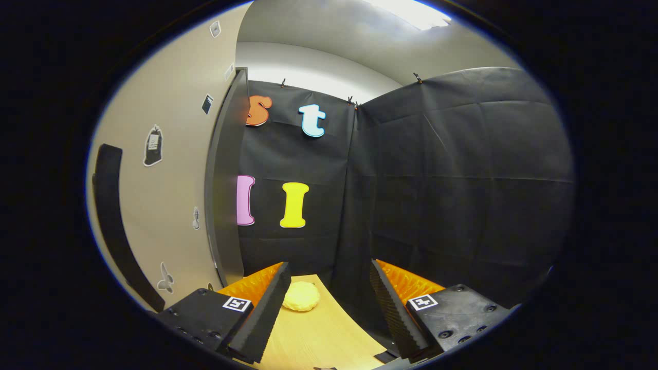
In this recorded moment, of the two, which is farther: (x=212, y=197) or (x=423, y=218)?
(x=423, y=218)

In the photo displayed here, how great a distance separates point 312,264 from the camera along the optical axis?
1.038m

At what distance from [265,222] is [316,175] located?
449 millimetres

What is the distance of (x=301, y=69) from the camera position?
0.955m

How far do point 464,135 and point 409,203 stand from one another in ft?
1.418

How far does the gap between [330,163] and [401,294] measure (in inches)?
39.50

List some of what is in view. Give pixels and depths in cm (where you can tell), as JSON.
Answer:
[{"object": "matt wood-grain table", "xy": [318, 334]}, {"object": "wall", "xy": [452, 180], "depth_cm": 53.0}]

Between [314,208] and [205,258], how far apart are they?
2.562 feet

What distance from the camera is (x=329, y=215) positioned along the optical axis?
1062mm

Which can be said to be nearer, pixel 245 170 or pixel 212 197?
pixel 212 197

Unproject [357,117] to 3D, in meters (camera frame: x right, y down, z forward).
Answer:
(0.190, -0.578, 1.075)

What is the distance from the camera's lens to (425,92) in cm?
60.7

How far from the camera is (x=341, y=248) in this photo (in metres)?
1.065

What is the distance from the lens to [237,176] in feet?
1.867

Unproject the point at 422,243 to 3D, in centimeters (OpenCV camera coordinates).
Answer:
(40.4, 27.0, 60.8)

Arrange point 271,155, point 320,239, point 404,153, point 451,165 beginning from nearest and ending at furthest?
point 451,165
point 404,153
point 271,155
point 320,239

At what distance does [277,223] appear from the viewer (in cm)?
93.4

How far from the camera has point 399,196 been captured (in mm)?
747
